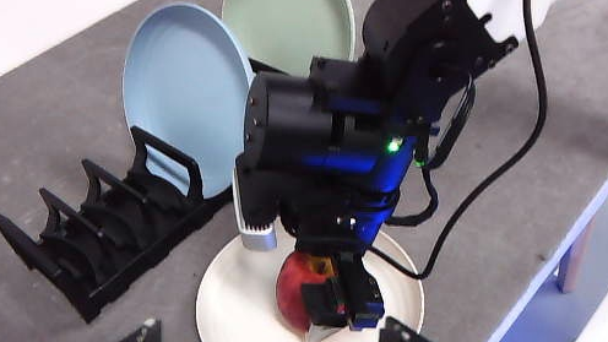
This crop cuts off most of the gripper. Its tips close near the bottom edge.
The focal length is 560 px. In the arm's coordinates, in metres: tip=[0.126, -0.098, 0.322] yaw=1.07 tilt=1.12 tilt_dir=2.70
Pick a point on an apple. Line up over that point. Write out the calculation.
Apple: pixel (302, 267)
Spot straight below the gripper: below the image
Gap right in the image ≈ -0.006 m
Gap up in the image ≈ 0.218 m
Image right, in the arm's axes = (cos(yaw), sin(yaw)) = (cos(1.07), sin(1.07)) = (0.480, 0.877)
Image up, in the arm's axes = (-sin(yaw), cos(yaw)) = (-0.877, 0.480)
Move = gap right * image right + gap up * image up = -0.006 * (0.480, 0.877) + 0.218 * (-0.877, 0.480) = (-0.194, 0.099) m
Goal = tip + move = (0.126, -0.098) + (-0.194, 0.099) = (-0.068, 0.001) m
Length of the move = sqrt((-0.194)^2 + 0.099^2) = 0.218 m
Already lined up (within 0.02 m)? 0.218 >= 0.02, so no
